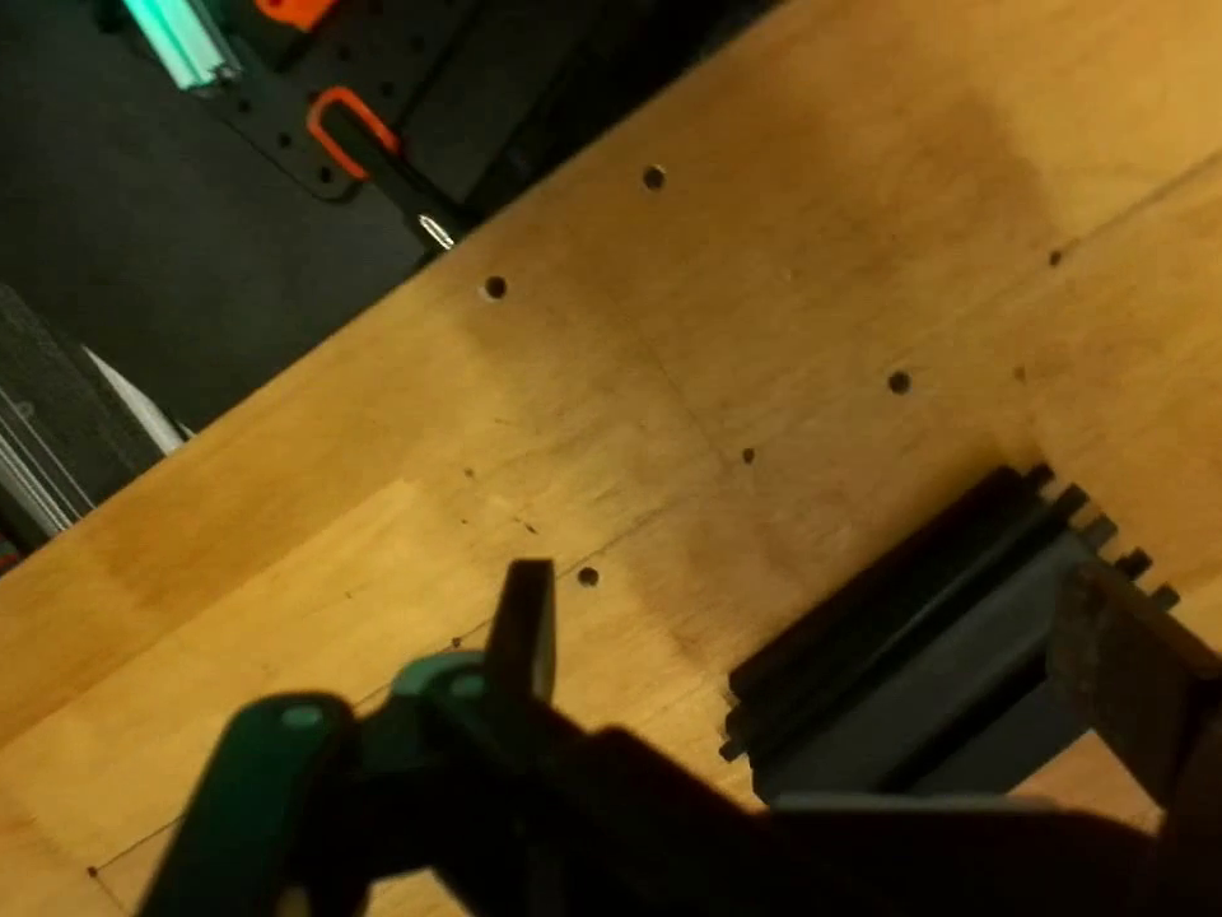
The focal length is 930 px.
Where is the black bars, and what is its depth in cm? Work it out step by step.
Location: (894, 675)
Endpoints: (865, 570), (1023, 778)
Size in pixels = √((1023 - 865)² + (778 - 570)²) = 261 px
Physical size ≈ 11.0 cm
Depth = focal length · physical size / size in pixels = 930 · 11.0 / 261 = 39.2 cm
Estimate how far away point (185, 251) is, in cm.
49.8
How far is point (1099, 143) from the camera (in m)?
0.37
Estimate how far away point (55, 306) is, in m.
0.51
